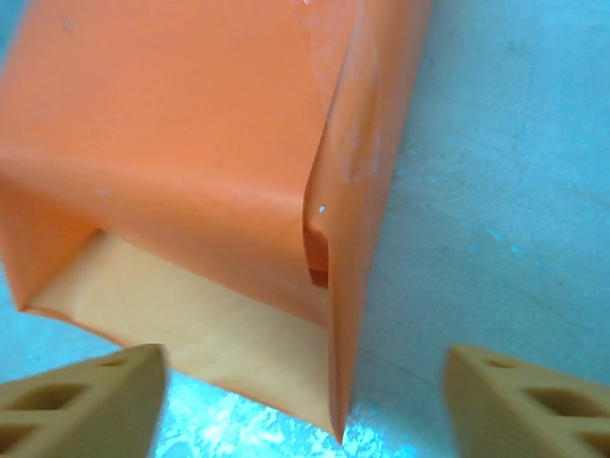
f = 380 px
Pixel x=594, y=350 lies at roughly 0.130 m from the camera.
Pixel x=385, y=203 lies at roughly 0.156 m from the camera.
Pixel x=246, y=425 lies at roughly 0.158 m from the camera.
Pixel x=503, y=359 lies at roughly 0.082 m from the camera.
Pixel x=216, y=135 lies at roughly 0.102 m from the camera.
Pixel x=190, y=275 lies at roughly 0.181 m from the camera.
